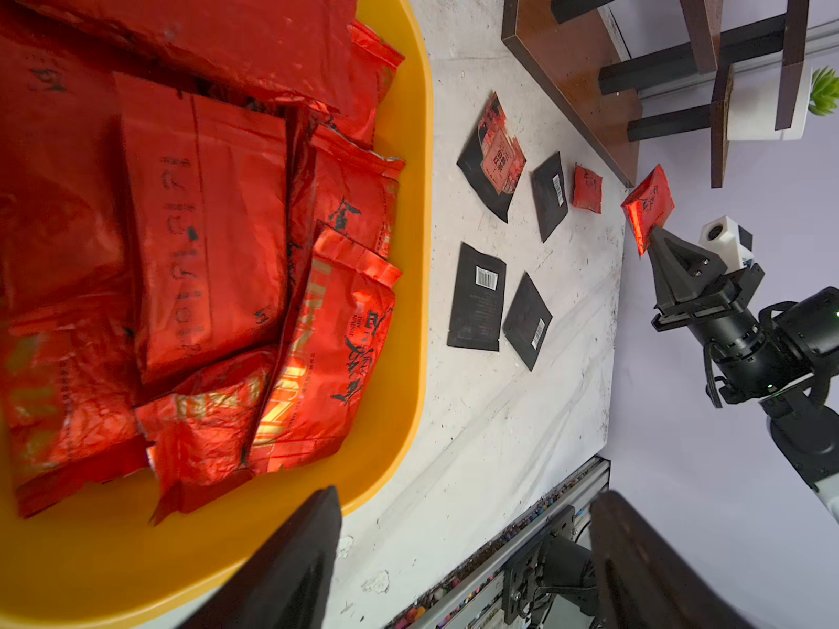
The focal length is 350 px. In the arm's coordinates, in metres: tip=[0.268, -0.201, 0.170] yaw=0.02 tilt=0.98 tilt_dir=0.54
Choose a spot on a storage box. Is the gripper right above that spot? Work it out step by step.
Storage box: at (415, 304)
Spot straight below the gripper: (285, 423)
Error right in the image ≈ 0.064 m
Error up in the image ≈ 0.049 m
Image right, in the arm's axes = (cos(yaw), sin(yaw)) = (cos(0.02), sin(0.02)) = (1.000, 0.020)
Image up, in the arm's axes = (-sin(yaw), cos(yaw)) = (-0.020, 1.000)
Move = error right · image right + error up · image up = 0.064 · (1.000, 0.020) + 0.049 · (-0.020, 1.000) = (0.063, 0.050) m
New position = tip + move = (0.268, -0.201) + (0.063, 0.050) = (0.331, -0.151) m
Length of the move = √(0.063² + 0.050²) = 0.080 m
Lined up (within 0.02 m)? 0.080 ≥ 0.02, so no
